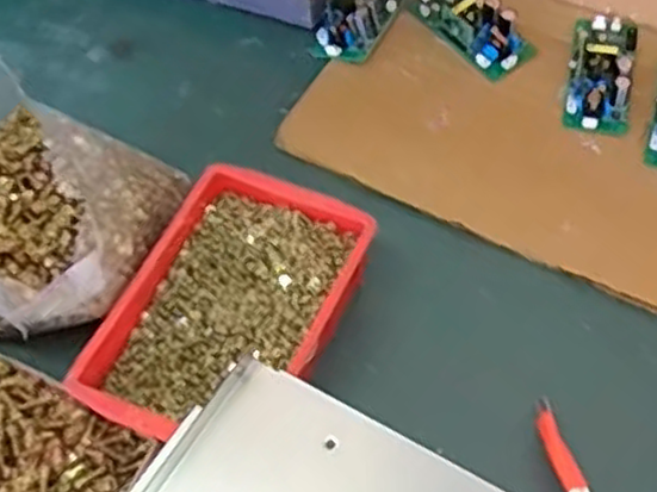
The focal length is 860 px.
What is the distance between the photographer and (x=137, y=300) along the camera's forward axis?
23.27 inches

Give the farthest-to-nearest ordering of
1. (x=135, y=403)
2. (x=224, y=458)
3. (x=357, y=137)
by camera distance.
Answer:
(x=357, y=137), (x=135, y=403), (x=224, y=458)

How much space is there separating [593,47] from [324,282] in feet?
1.068

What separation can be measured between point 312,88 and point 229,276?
210 mm

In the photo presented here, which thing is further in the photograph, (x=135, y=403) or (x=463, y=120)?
(x=463, y=120)

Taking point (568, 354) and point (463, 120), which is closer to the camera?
point (568, 354)

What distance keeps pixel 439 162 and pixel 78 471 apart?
356 mm

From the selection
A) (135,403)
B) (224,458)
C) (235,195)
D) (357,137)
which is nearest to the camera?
(224,458)

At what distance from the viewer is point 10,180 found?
633 millimetres

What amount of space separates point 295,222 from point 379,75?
0.195 m

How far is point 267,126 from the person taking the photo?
73.3 cm

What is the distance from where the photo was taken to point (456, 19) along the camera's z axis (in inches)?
29.88

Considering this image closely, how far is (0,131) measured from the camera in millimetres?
648

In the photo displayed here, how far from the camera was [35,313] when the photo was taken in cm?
54.7

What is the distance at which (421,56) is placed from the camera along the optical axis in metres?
0.760

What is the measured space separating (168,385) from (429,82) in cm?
34.8

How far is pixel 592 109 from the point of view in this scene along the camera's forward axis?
0.704 meters

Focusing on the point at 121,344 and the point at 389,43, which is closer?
the point at 121,344

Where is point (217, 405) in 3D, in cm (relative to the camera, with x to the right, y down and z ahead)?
(-5.5, 8.0, 43.5)

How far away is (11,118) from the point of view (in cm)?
64.5

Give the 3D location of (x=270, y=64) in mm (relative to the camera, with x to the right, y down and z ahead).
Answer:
(-50, -157, 766)

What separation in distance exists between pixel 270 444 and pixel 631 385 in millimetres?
292

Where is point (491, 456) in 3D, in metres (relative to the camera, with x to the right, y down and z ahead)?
(0.112, 0.145, 0.583)
